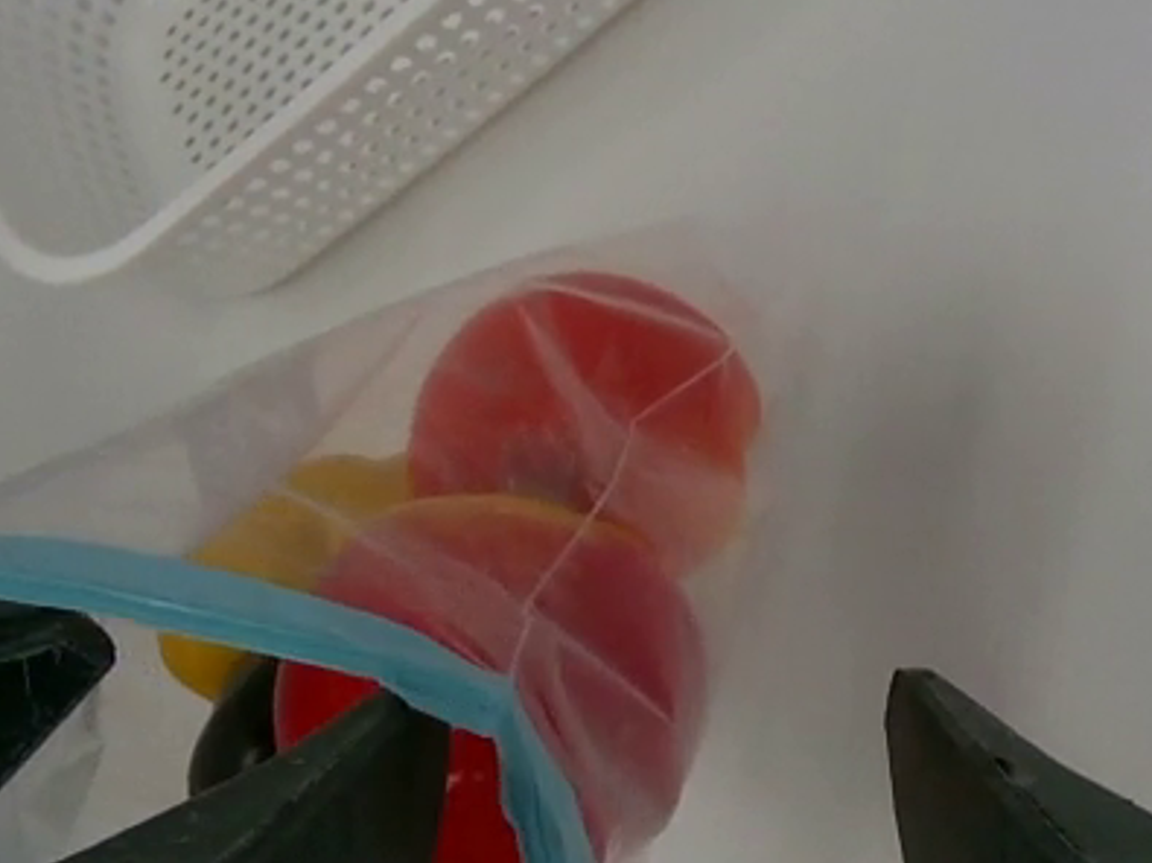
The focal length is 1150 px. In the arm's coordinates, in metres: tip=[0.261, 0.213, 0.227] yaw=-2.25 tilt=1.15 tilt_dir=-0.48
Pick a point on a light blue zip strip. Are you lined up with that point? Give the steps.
Light blue zip strip: at (173, 596)
Going straight down, the gripper lands at: (967, 757)
Offset right in the image ≈ -0.055 m
Offset up in the image ≈ 0.011 m
Image right, in the arm's axes = (cos(yaw), sin(yaw)) = (cos(-2.25), sin(-2.25)) = (-0.628, -0.778)
Image up, in the arm's axes = (-sin(yaw), cos(yaw)) = (0.778, -0.628)
Move = offset right × image right + offset up × image up = -0.055 × (-0.628, -0.778) + 0.011 × (0.778, -0.628) = (0.043, 0.036) m
Goal = tip + move = (0.261, 0.213) + (0.043, 0.036) = (0.304, 0.249) m
Distance to move = √(0.043² + 0.036²) = 0.056 m
Lined up (within 0.02 m)? 0.056 ≥ 0.02, so no
